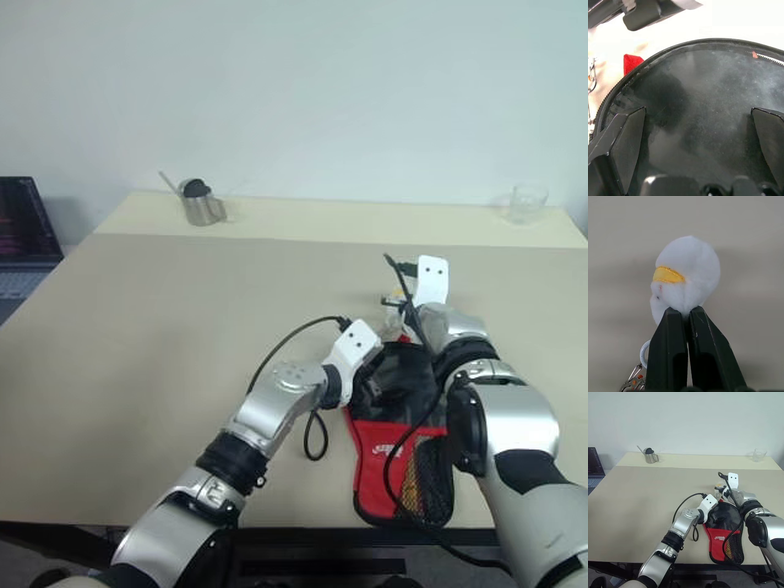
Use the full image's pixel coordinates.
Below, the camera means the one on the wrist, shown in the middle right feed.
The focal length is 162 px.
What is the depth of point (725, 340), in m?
0.07
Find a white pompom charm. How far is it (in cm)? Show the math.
Pixel: (686, 273)
Edge pixels: (650, 287), (719, 264)
Span in the image = √((719 - 650)² + (287 - 264)²) = 73 px
True span ≈ 4.3 cm
Depth = focal length × true span / span in the image = 162 × 4.3 / 73 = 9.5 cm
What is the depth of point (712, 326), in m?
0.07
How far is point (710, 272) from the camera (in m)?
0.09
